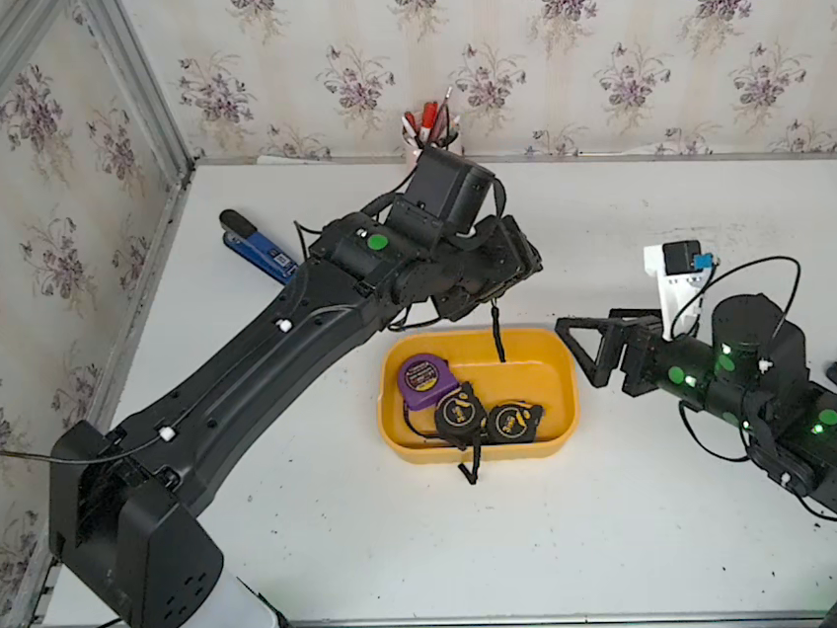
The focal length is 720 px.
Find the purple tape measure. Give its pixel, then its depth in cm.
(421, 377), 93.4 cm
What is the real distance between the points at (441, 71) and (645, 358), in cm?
65.0
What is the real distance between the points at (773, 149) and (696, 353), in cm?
73.2
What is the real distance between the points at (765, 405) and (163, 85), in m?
1.000
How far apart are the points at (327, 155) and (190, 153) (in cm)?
23.1
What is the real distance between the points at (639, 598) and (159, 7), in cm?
100.6
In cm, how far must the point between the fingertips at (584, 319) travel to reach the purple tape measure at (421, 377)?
28.2
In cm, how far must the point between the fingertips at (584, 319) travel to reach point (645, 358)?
10.8
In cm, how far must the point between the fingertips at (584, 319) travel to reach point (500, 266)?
12.1
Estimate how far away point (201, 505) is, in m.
0.446
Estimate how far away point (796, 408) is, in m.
0.609
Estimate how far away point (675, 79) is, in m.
1.166
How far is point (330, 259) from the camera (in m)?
0.534
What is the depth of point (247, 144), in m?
1.237
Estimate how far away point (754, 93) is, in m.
1.191
